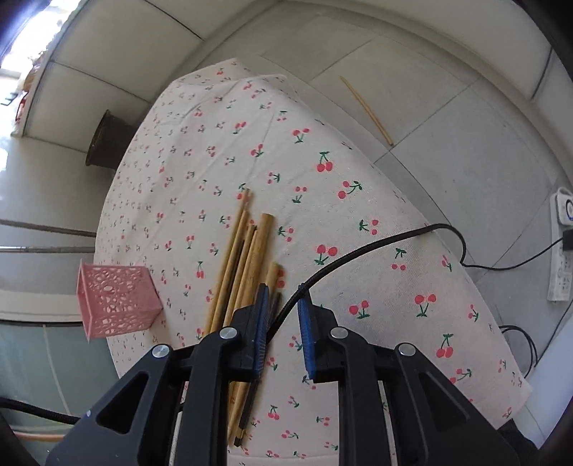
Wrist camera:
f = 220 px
At what distance from the camera does point [249, 279] appear? Answer in a sentence.

Looking through the camera, point [249, 279] is about 16.6 centimetres away.

what's the gap in depth from point [207, 178] to point [426, 152]
Answer in a sentence.

The distance from the camera to point [426, 152] exceeds that to point [207, 178] by 11.9 centimetres.

Between point [207, 178] and point [219, 234], how far is it? Answer in a sentence.

From point [219, 234] to point [207, 178] it is 6.4 centimetres.

Tell me whether point [219, 234] is closer to the camera than point [139, 236]. Write 1 for yes and 0 for no.

1

Estimate the distance between the camera and point [309, 310]. Answer in a sentence.

Along the camera's viewing axis, point [309, 310] is 9.4 centimetres out.

Based on this photo, what's the distance between point [139, 236] and point [292, 245]? Answer in a sentence.

The Euclidean distance from point [139, 236] to point [292, 245] measures 24.8 centimetres.

If you measured straight from point [309, 310] to point [426, 152] with a ruler, what would you get? Answer in a sentence.

The distance of point [309, 310] from point [426, 152] is about 40.5 centimetres.

